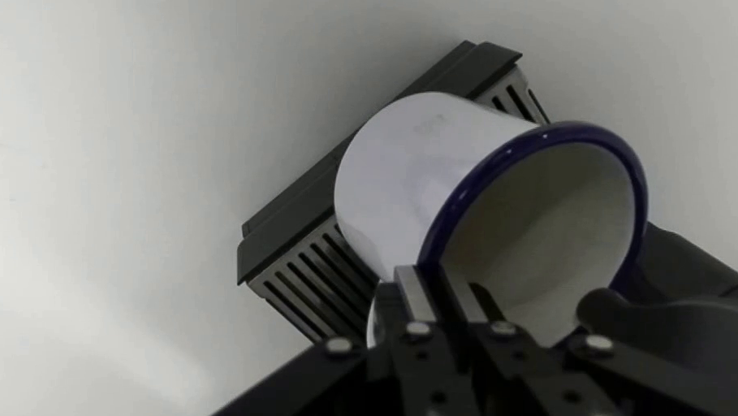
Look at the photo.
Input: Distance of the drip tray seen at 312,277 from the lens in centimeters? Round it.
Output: 27 centimetres
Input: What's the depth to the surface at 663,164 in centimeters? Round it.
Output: 38 centimetres
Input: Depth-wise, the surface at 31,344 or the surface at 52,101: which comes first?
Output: The surface at 52,101
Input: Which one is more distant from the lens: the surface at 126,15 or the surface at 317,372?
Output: The surface at 126,15
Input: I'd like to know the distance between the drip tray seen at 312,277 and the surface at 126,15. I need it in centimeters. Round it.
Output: 16 centimetres
